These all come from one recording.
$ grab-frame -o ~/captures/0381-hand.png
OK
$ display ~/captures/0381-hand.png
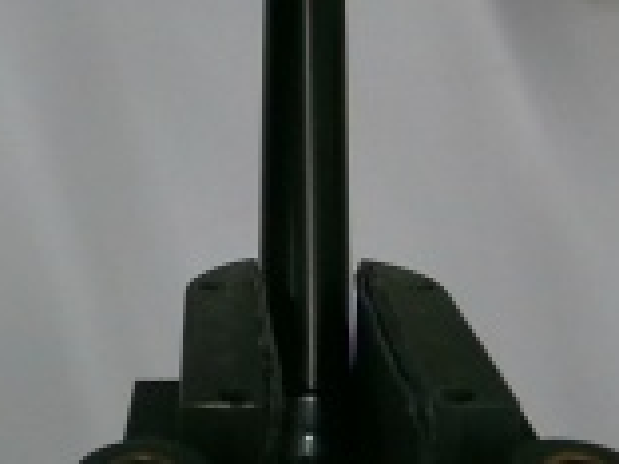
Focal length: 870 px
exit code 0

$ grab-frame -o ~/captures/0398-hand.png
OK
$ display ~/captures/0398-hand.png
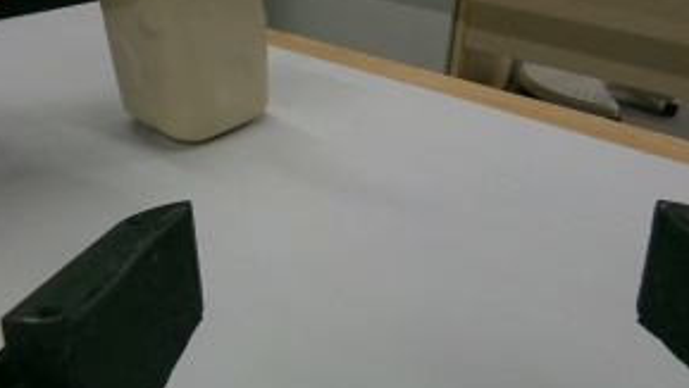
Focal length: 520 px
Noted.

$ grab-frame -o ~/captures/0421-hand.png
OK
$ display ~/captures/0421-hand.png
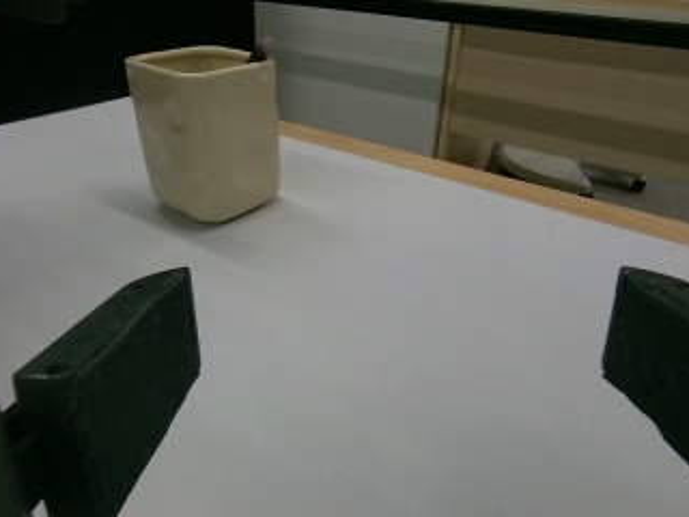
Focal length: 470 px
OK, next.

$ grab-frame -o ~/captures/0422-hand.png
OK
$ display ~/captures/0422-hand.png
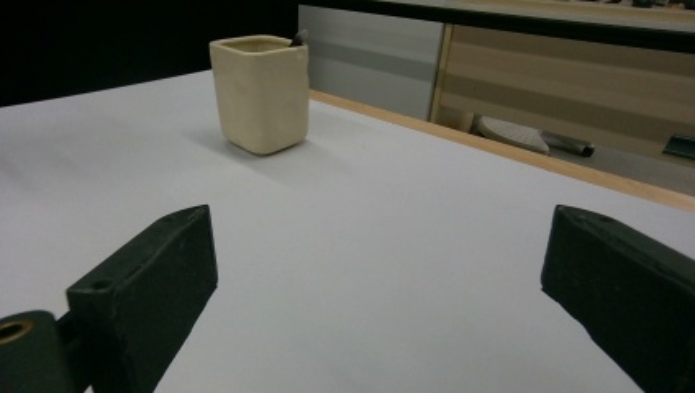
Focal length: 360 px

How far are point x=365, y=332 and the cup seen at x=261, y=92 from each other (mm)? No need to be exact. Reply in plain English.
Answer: The direct distance between point x=365, y=332 and the cup seen at x=261, y=92 works out to 246 millimetres.
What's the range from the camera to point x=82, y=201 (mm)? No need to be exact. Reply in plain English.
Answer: Point x=82, y=201 appears at a camera distance of 297 millimetres.
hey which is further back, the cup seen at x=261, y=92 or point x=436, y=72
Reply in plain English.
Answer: Ranking the cup seen at x=261, y=92 and point x=436, y=72 by depth, the farther comes out as point x=436, y=72.
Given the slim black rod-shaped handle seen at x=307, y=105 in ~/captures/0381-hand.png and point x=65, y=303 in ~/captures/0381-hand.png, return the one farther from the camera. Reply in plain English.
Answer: Out of the slim black rod-shaped handle seen at x=307, y=105 in ~/captures/0381-hand.png and point x=65, y=303 in ~/captures/0381-hand.png, the one further from the camera is point x=65, y=303 in ~/captures/0381-hand.png.
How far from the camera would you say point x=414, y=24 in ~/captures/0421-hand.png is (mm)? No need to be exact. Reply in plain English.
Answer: From the lens, point x=414, y=24 in ~/captures/0421-hand.png is about 1407 millimetres away.
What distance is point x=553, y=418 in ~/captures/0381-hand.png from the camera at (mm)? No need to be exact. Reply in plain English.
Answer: The camera depth at point x=553, y=418 in ~/captures/0381-hand.png is 240 millimetres.
